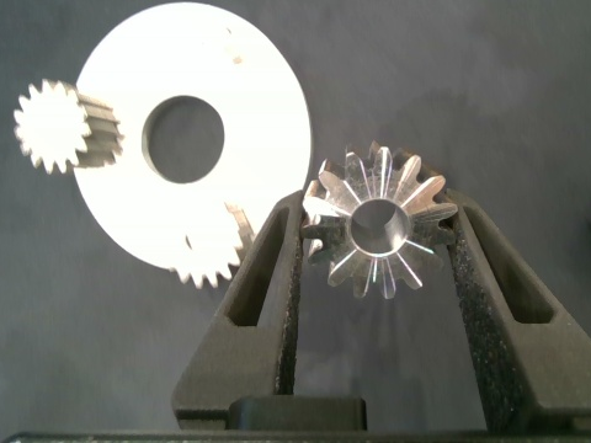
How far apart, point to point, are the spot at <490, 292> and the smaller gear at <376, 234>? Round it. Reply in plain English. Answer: About 4 centimetres apart.
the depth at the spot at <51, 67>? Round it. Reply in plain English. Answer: The spot at <51, 67> sits about 25 centimetres away.
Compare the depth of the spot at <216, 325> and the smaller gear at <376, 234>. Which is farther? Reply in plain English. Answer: Farther: the smaller gear at <376, 234>
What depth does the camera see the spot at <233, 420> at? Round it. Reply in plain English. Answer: That's 6 centimetres.
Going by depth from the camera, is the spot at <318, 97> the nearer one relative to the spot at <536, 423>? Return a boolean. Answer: false
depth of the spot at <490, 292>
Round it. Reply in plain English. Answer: Close to 8 centimetres.
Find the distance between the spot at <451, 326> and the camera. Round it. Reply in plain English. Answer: That's 20 centimetres.
